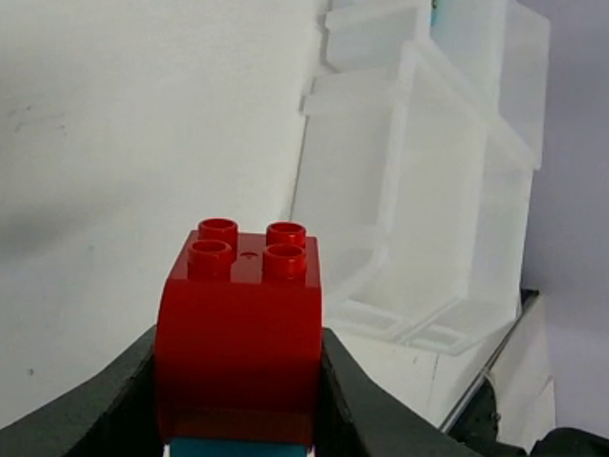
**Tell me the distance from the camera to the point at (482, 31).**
49.8 cm

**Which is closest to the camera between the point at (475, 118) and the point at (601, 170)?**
the point at (475, 118)

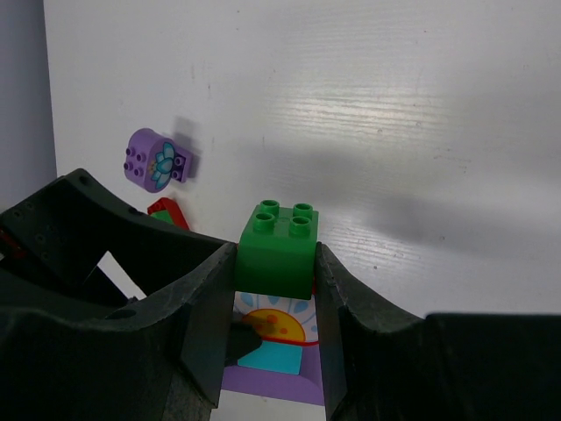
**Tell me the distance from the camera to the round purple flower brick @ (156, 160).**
35.3 cm

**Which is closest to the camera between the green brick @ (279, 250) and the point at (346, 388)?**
the point at (346, 388)

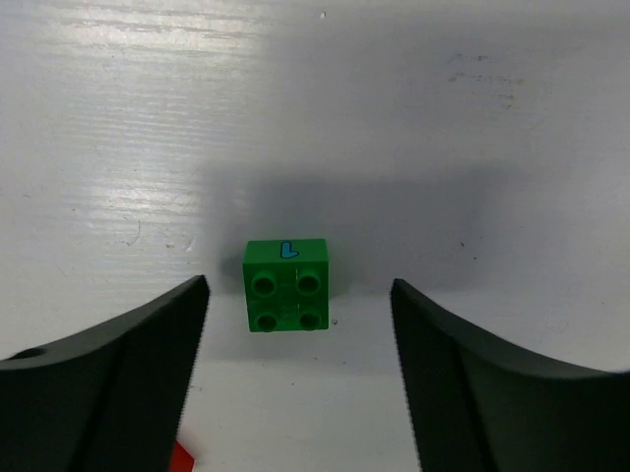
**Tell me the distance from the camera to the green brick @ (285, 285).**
14.1 cm

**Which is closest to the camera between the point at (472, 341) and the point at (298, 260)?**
the point at (472, 341)

